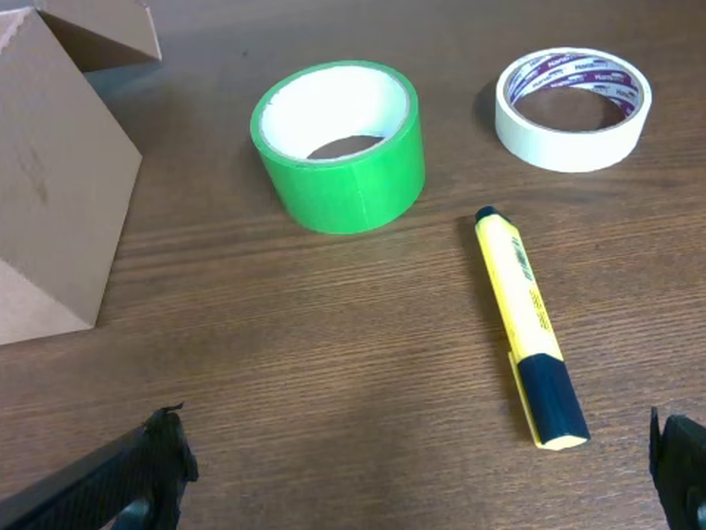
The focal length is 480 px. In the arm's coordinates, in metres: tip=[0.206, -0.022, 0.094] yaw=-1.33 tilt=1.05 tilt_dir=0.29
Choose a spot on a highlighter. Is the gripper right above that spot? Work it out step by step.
Highlighter: pixel (540, 373)
Where the gripper would land: (446, 518)
Gap right in the image ≈ 0.038 m
Gap up in the image ≈ 0.047 m
Image right, in the arm's axes = (cos(yaw), sin(yaw)) = (cos(-1.33), sin(-1.33)) = (0.238, -0.971)
Image up, in the arm's axes = (-sin(yaw), cos(yaw)) = (0.971, 0.238)
Move = gap right · image right + gap up · image up = 0.038 · (0.238, -0.971) + 0.047 · (0.971, 0.238) = (0.055, -0.026) m
Target = tip + move = (0.206, -0.022) + (0.055, -0.026) = (0.261, -0.048) m
Length of the move = √(0.055² + (-0.026)²) = 0.061 m
Lined up (within 0.02 m)? 0.061 ≥ 0.02, so no
